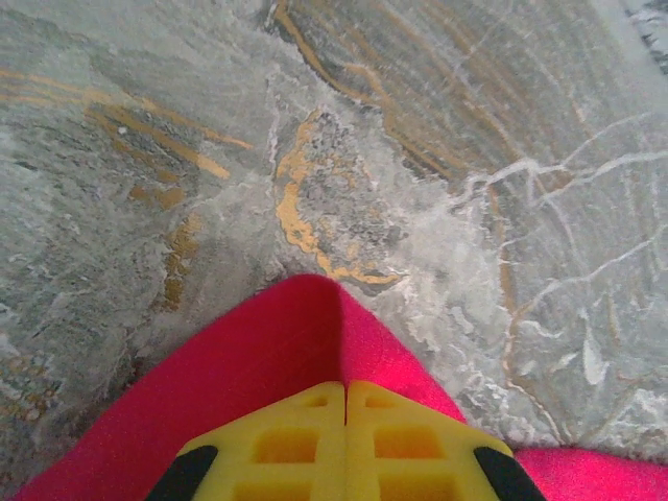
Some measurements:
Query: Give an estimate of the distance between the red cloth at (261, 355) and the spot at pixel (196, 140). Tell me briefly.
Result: Close to 5.2cm.
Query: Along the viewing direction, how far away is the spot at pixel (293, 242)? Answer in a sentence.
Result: It's about 10.4cm away.
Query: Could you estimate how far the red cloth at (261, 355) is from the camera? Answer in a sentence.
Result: It's roughly 9.9cm from the lens.
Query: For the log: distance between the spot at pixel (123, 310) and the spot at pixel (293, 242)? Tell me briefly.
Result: About 4.2cm.
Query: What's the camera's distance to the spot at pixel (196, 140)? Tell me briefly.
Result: Around 9.0cm.
